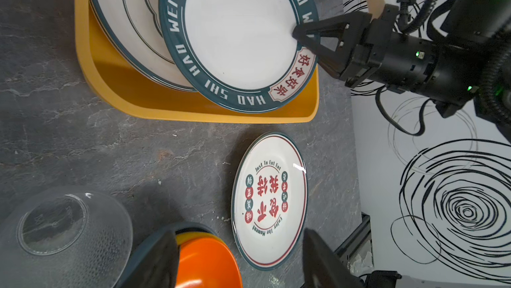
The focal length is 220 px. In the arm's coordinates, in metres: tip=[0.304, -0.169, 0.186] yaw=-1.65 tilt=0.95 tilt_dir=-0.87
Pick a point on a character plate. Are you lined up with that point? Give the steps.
Character plate: pixel (269, 199)
Spot straight below the gripper: (110, 188)
Error right in the image: about 0.249 m
Error up in the image: about -0.046 m
Image right, in the arm's axes = (cos(yaw), sin(yaw)) = (cos(-1.65), sin(-1.65)) = (-0.079, -0.997)
Image up, in the arm's axes = (-sin(yaw), cos(yaw)) = (0.997, -0.079)
Move = error right * image right + error up * image up = 0.249 * (-0.079, -0.997) + (-0.046) * (0.997, -0.079) = (-0.066, -0.245) m
New position = tip + move = (0.304, -0.169) + (-0.066, -0.245) = (0.238, -0.414) m
Distance to move = sqrt((-0.066)^2 + (-0.245)^2) = 0.254 m
Lined up (within 0.02 m)? 0.254 >= 0.02, so no
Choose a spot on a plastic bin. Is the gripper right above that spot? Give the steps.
Plastic bin: pixel (81, 12)
Spot straight below the gripper: (110, 188)
Error right in the image: about -0.046 m
Error up in the image: about 0.124 m
Image right, in the arm's axes = (cos(yaw), sin(yaw)) = (cos(-1.65), sin(-1.65)) = (-0.079, -0.997)
Image up, in the arm's axes = (-sin(yaw), cos(yaw)) = (0.997, -0.079)
Move = error right * image right + error up * image up = -0.046 * (-0.079, -0.997) + 0.124 * (0.997, -0.079) = (0.127, 0.036) m
New position = tip + move = (0.304, -0.169) + (0.127, 0.036) = (0.431, -0.133) m
Distance to move = sqrt(0.127^2 + 0.036^2) = 0.132 m
Lined up (within 0.02 m)? 0.132 >= 0.02, so no
